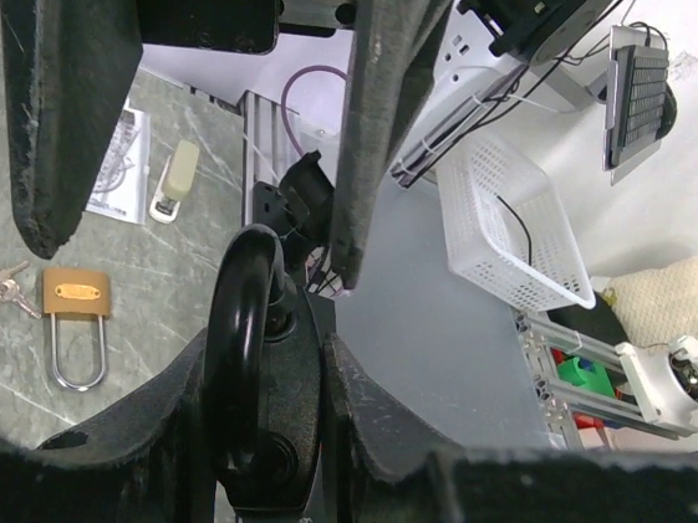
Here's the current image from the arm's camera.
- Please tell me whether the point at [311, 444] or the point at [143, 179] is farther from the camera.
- The point at [143, 179]
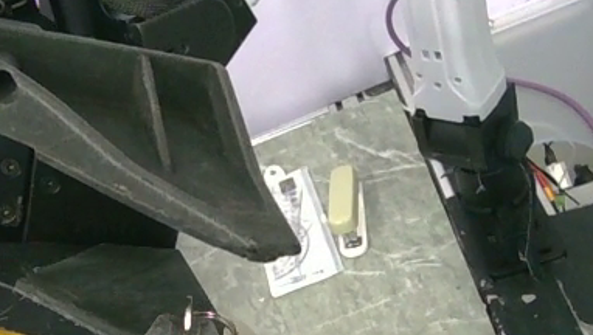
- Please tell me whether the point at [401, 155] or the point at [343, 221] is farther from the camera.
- The point at [401, 155]
